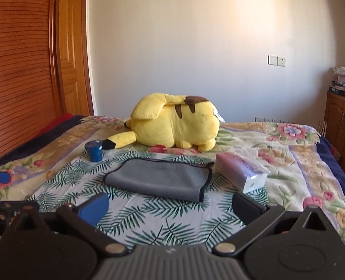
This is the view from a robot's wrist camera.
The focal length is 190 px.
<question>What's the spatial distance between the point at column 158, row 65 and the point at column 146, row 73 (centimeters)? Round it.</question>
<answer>16</answer>
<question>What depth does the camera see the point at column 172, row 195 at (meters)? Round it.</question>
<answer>0.47</answer>
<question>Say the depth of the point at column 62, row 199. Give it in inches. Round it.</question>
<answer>18</answer>
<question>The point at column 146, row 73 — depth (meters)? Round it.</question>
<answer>1.79</answer>
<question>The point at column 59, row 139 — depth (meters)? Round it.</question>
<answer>0.82</answer>
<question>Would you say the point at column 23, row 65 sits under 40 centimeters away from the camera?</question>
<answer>No.</answer>
